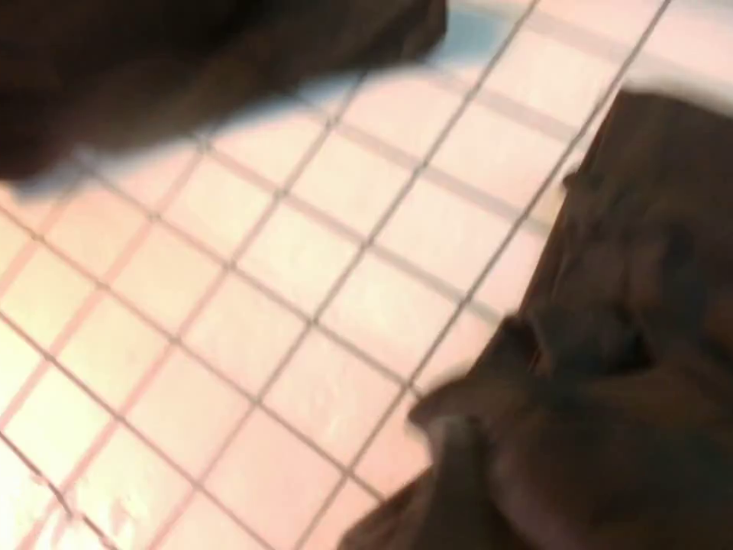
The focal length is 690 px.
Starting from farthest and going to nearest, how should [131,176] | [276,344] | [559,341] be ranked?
[131,176] → [276,344] → [559,341]

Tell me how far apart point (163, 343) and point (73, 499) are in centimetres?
7.3

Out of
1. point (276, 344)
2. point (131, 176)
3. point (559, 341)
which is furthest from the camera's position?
point (131, 176)

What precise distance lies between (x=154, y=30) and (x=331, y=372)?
0.165 metres

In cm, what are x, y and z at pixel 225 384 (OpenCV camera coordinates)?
(-5.7, 4.4, 27.8)

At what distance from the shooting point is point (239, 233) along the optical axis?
0.298 m

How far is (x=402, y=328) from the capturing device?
0.261 metres

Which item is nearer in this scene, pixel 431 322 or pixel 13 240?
pixel 431 322

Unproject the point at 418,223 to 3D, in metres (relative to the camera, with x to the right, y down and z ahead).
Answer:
(0.021, -0.020, 0.272)

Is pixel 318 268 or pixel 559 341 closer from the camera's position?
pixel 559 341

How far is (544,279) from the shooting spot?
0.248 metres

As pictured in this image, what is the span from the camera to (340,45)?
0.295 m

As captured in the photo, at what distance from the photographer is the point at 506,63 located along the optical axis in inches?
11.05

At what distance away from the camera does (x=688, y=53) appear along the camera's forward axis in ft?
0.845

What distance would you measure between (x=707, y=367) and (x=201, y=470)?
186 millimetres

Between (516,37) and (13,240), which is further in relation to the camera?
(13,240)

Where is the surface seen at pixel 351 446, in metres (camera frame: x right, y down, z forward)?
(-0.005, 0.063, 0.254)

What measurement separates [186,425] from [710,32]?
0.821 feet

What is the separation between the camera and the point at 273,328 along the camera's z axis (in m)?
0.279

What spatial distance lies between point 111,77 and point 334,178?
113 mm

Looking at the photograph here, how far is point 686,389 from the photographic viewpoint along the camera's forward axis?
21.6 cm

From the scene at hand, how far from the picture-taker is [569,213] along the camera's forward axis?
250 millimetres

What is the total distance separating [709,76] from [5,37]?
281mm
